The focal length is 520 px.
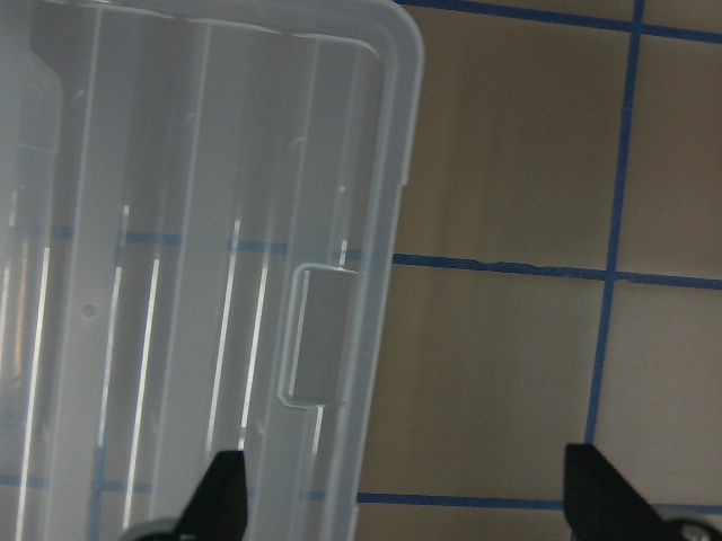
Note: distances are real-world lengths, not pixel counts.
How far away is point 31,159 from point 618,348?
585 mm

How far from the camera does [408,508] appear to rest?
52.5 centimetres

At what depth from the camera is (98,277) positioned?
0.484 m

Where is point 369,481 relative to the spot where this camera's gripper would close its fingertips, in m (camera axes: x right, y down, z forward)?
(-0.006, 0.152, 0.360)

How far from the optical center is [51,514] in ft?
1.637

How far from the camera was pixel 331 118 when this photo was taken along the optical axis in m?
0.487

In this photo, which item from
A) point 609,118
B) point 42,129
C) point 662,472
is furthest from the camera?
point 662,472

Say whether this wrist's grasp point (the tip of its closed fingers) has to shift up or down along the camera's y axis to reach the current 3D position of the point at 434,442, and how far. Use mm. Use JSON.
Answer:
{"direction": "down", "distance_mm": 113}

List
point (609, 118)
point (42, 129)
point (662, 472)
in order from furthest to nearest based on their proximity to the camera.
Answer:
point (662, 472)
point (609, 118)
point (42, 129)

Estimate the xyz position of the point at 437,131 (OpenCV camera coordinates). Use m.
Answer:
(0.069, -0.131, 0.494)

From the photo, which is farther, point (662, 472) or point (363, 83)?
point (662, 472)

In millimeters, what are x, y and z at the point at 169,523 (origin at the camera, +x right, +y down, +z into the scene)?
(-188, 246, 507)

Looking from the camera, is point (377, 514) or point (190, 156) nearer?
point (190, 156)

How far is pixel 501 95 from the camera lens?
0.496 metres

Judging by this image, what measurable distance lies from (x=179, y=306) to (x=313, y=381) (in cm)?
14.5

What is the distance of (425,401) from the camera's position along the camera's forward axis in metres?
0.517

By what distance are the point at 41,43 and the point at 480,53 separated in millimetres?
395

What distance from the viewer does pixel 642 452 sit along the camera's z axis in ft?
1.764

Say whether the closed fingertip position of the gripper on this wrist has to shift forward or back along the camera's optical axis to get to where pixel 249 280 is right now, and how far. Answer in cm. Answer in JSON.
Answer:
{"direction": "forward", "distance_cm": 33.5}

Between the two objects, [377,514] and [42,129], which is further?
[377,514]

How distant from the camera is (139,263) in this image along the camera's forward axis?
0.486 m

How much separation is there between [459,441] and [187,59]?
0.445 meters

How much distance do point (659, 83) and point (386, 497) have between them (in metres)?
0.485

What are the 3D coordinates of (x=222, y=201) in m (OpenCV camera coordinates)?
(-0.130, -0.064, 0.487)

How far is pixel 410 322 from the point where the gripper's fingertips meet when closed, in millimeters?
351

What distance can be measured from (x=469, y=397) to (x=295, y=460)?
182 millimetres

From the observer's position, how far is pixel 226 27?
473mm
